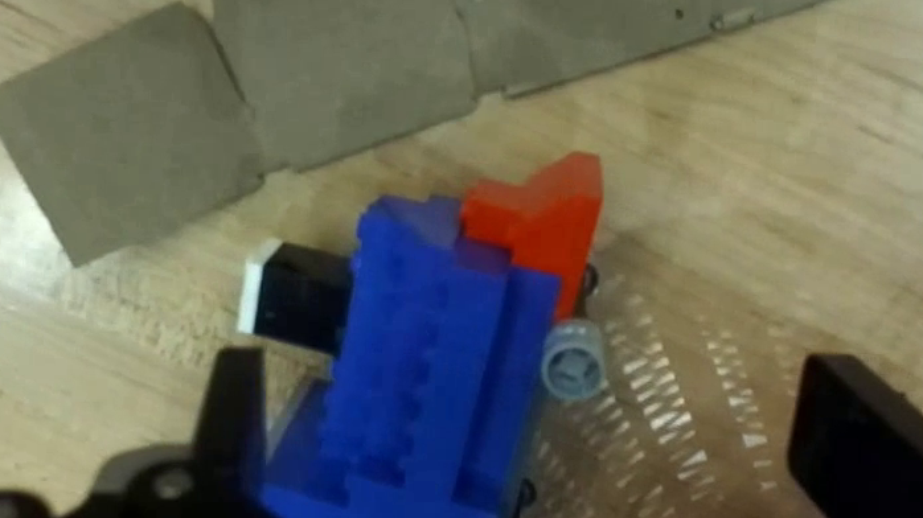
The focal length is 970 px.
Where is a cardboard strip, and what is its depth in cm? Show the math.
Location: (341, 33)
Endpoints: (237, 78), (451, 5)
Apparent size = sqrt((451 - 237)^2 + (78 - 5)^2) = 226 px
Actual size ≈ 4.9 cm
Depth = focal length * actual size / apparent size = 970 * 4.9 / 226 = 21.0 cm
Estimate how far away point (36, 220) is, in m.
0.237
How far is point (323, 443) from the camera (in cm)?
19.9
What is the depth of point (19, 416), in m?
0.259
